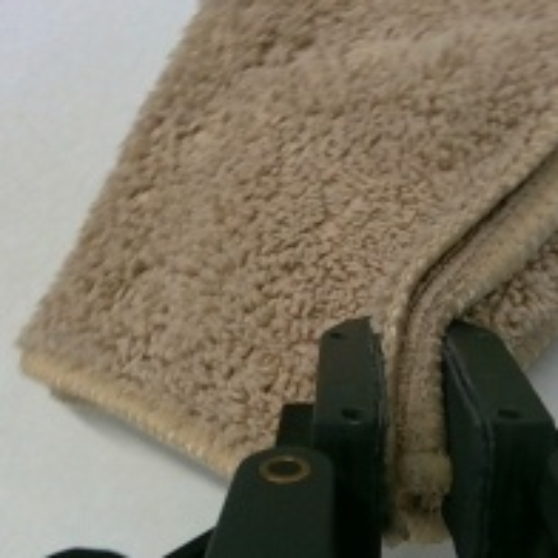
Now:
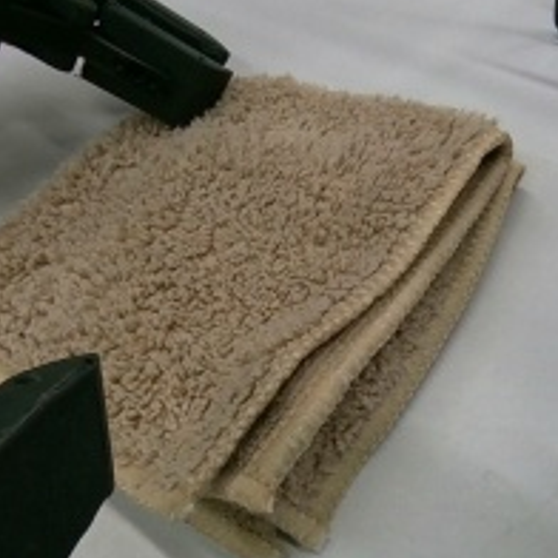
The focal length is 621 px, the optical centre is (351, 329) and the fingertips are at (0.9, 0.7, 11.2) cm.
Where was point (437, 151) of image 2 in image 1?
out of view
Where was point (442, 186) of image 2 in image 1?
out of view
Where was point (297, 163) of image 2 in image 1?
[392, 78]
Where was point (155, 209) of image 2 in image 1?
[247, 175]
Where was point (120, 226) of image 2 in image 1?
[214, 205]
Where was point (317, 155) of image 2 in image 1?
[414, 60]
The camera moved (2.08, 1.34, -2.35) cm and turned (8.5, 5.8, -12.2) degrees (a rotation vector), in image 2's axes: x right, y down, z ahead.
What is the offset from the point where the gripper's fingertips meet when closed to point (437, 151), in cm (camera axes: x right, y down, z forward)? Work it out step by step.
Match in image 1: out of view, so can't triangulate
Depth ~ 16.0 cm
Right of the camera = (x - centre x) * depth / focal length = (437 - 351) * 16.0 / 621 = 2.2 cm
Down from the camera = (y - centre y) * depth / focal length = (151 - 329) * 16.0 / 621 = -4.6 cm
Offset = (right, down, depth) - fingertips = (2.2, -4.6, 16.0) - (0.9, 0.7, 11.2) = (1.3, -5.3, 4.8) cm
Is that point where the fingertips would close? no
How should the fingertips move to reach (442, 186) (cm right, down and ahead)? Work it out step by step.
Match in image 1: out of view, so can't triangulate
Depth ~ 15.2 cm
Right of the camera = (x - centre x) * depth / focal length = (442 - 351) * 15.2 / 621 = 2.2 cm
Down from the camera = (y - centre y) * depth / focal length = (186 - 329) * 15.2 / 621 = -3.5 cm
Offset = (right, down, depth) - fingertips = (2.2, -3.5, 15.2) - (0.9, 0.7, 11.2) = (1.3, -4.2, 4.0) cm
Is that point where the fingertips would close? no
